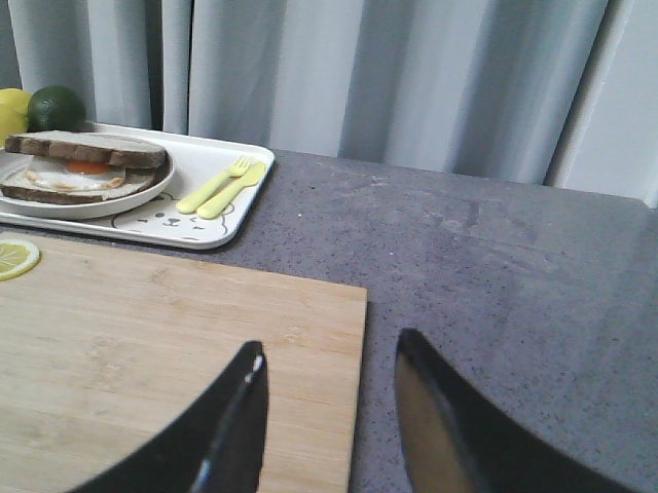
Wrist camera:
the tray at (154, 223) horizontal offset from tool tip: left 18 centimetres
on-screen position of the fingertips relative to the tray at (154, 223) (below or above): below
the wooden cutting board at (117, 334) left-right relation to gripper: left
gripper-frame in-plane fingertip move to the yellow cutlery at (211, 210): left 13 centimetres, down 9 centimetres
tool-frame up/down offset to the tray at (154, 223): down 10 centimetres
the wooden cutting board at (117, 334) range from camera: 36 centimetres
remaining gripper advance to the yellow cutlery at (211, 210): 42 centimetres
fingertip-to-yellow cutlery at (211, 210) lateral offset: left 13 centimetres
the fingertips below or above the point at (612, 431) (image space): above
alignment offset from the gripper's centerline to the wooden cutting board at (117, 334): left 15 centimetres, down 12 centimetres
